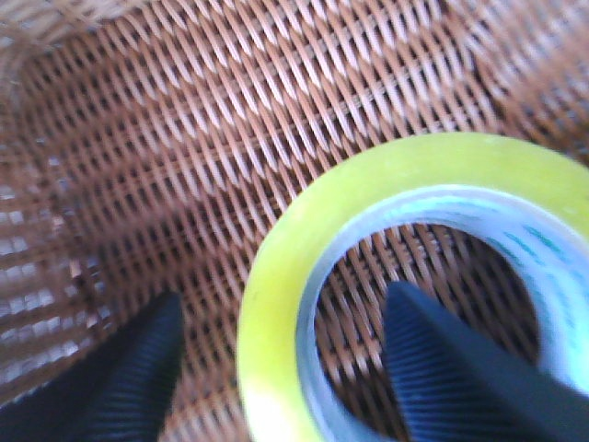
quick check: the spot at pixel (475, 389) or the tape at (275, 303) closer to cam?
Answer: the spot at pixel (475, 389)
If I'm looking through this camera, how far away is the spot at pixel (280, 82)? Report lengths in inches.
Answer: 7.6 inches
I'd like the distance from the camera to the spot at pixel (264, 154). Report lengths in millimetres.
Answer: 188 millimetres
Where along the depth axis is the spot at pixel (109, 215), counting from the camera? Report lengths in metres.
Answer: 0.192 metres
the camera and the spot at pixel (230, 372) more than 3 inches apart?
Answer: yes
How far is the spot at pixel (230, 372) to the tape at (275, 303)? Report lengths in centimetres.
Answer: 6.4 centimetres
